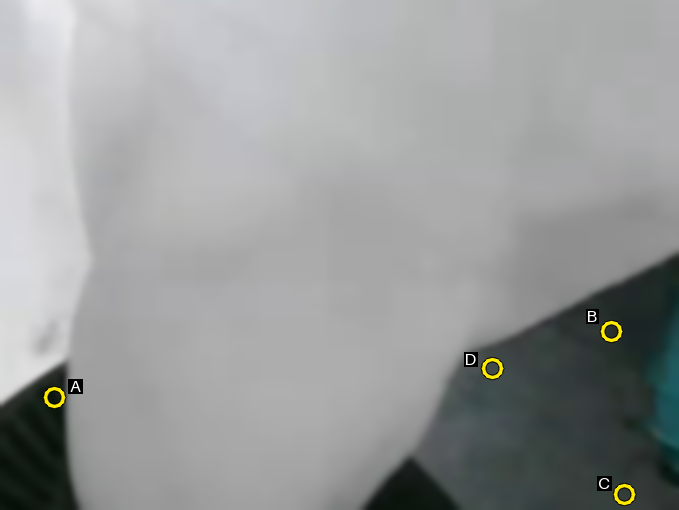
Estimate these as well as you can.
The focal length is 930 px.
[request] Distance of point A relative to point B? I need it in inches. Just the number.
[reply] 5.8
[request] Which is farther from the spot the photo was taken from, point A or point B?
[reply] point B
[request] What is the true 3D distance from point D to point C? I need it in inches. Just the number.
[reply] 1.9
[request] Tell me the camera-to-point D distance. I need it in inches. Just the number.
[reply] 9.1
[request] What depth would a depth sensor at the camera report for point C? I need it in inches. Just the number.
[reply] 9.5
